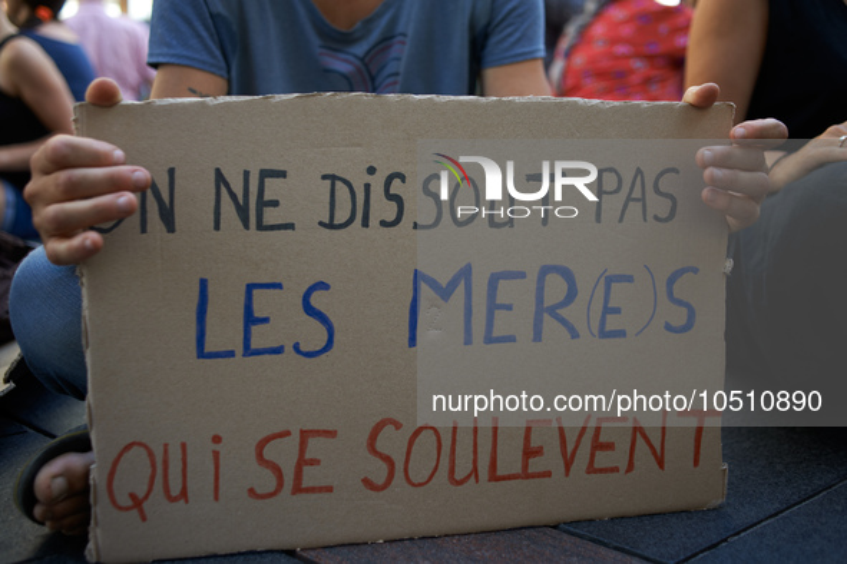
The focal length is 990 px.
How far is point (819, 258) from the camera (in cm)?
89.8
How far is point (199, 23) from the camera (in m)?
0.91
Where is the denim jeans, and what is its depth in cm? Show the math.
Pixel: (49, 322)
Edge pixels: (33, 251), (66, 394)
Apparent span = √((66 - 33)² + (394 - 251)²) = 147 px
True span ≈ 12.0 cm
Distance from the camera = focal length × true span / apparent span = 990 × 12.0 / 147 = 80.8 cm
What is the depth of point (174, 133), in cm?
70.1
